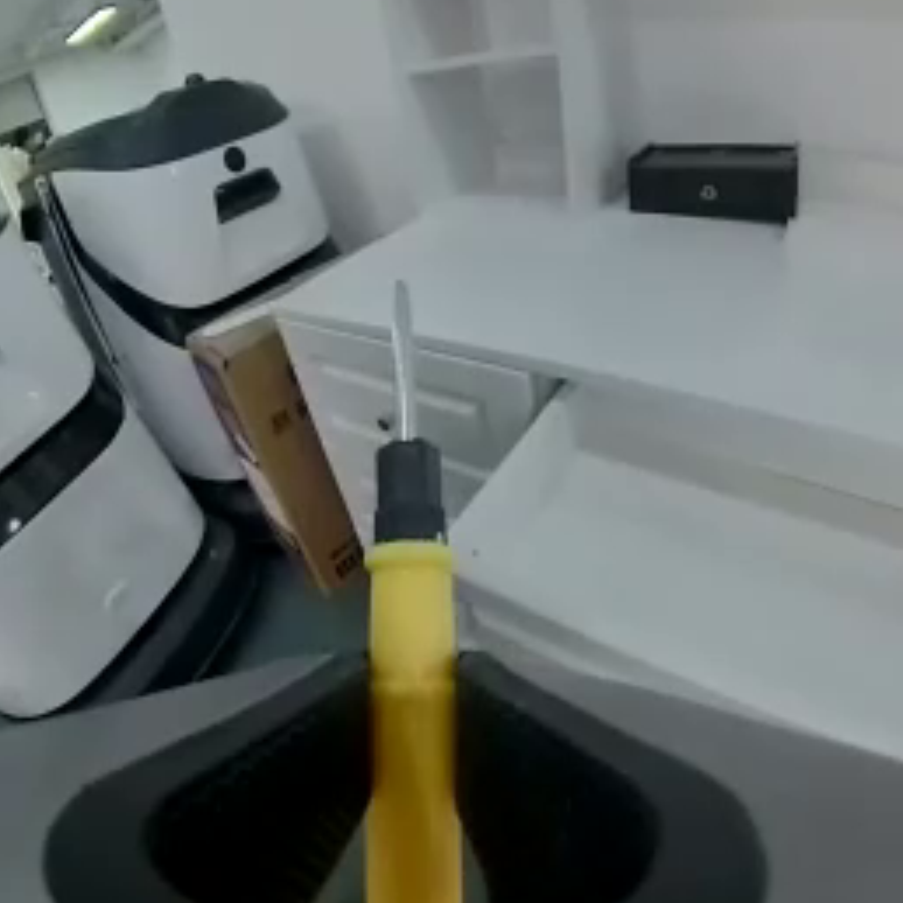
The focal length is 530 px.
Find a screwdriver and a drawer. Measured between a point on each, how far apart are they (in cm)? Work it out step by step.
Screwdriver: pixel (411, 782), depth ≈ 9.7 cm
Drawer: pixel (838, 610), depth ≈ 33.5 cm
Difference in the image plane ≈ 33.7 cm
Depth difference = 33.5 - 9.7 = 23.8 cm
Straight-line distance = √(difference in the image plane² + depth difference²) = √(33.7² + 23.8²) = 41.3 cm
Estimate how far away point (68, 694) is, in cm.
75.7
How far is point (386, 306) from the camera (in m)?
0.61
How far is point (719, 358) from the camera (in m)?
0.41
